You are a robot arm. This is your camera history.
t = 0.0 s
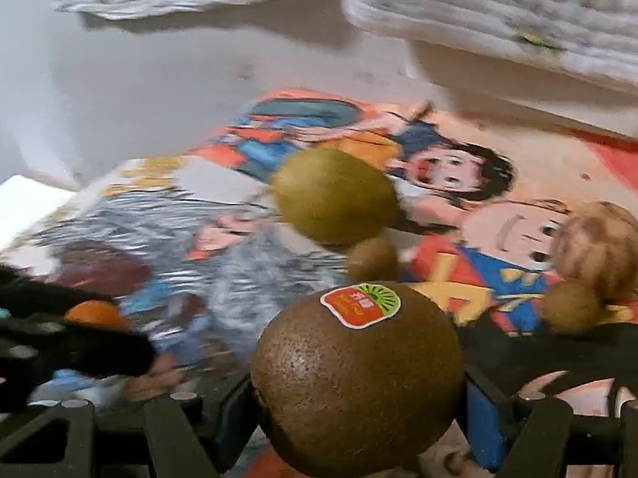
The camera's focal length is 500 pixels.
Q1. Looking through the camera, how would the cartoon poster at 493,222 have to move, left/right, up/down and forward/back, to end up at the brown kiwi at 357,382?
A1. Left: 8.3 centimeters, down: 4.8 centimeters and back: 19.0 centimeters

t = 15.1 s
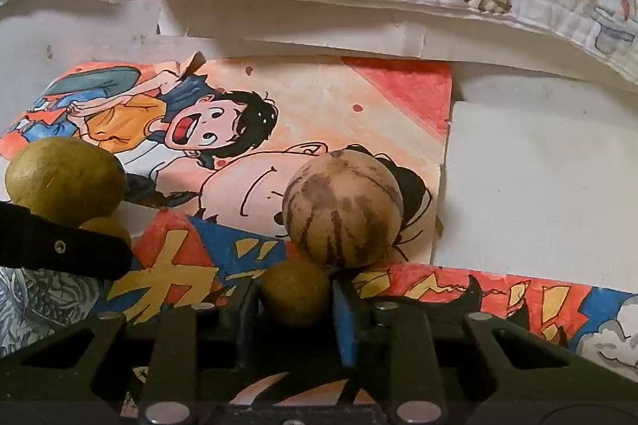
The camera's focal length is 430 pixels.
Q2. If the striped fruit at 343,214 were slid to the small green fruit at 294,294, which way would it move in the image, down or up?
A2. Down

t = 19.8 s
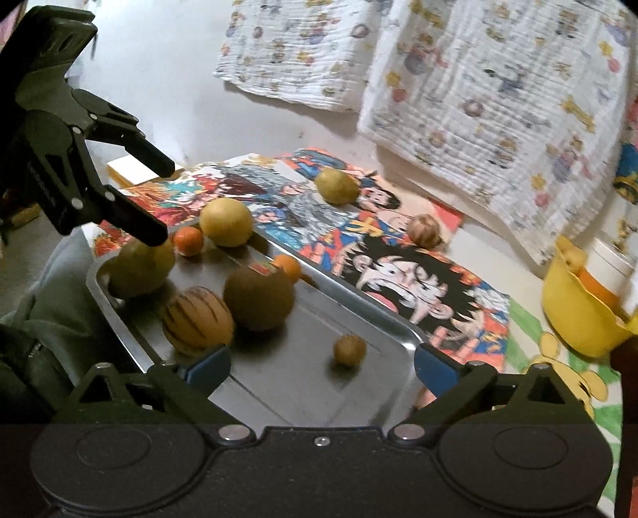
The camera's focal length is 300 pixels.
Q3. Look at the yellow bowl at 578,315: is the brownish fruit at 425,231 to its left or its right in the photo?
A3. Left

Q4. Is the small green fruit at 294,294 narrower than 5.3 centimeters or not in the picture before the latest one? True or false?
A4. True

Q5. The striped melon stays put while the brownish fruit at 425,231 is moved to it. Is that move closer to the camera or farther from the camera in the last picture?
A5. Closer

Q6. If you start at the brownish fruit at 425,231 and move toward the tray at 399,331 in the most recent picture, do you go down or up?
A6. Down

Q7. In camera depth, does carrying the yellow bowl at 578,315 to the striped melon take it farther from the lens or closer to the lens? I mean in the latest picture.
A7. Closer

